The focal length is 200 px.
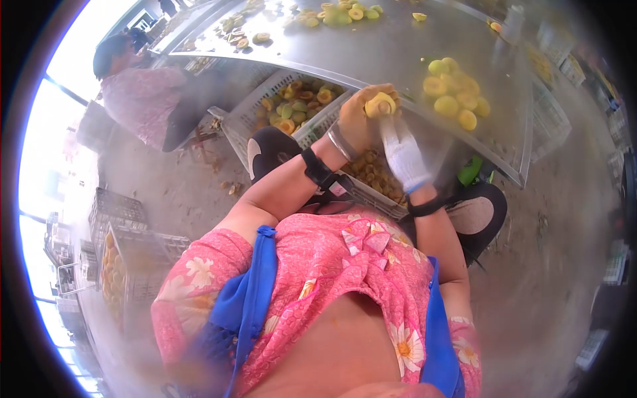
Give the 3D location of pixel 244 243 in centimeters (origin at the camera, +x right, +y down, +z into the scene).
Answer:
(-9.4, 5.1, 21.1)

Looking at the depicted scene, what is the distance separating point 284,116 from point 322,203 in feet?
1.53

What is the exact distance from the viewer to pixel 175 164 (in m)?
1.09

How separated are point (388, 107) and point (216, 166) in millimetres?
990

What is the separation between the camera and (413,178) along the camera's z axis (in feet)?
1.05

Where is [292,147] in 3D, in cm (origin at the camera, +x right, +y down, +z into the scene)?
(-9.2, -13.0, 51.3)

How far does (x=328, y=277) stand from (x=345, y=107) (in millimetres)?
269

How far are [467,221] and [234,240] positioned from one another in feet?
1.32

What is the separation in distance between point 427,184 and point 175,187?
1366mm

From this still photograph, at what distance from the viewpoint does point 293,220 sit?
11.26 inches

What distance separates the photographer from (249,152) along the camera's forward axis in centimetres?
48.4

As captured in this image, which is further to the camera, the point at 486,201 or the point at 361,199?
the point at 361,199

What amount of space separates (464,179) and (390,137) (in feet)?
1.75

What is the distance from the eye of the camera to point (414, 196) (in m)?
0.33

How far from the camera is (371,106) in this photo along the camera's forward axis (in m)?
0.34

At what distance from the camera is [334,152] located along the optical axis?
0.35 metres

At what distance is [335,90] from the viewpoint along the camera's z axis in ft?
2.54

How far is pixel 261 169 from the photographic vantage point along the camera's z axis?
1.557ft

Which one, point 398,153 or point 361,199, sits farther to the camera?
point 361,199

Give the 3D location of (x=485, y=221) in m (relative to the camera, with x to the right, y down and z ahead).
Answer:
(0.310, 0.047, 0.311)
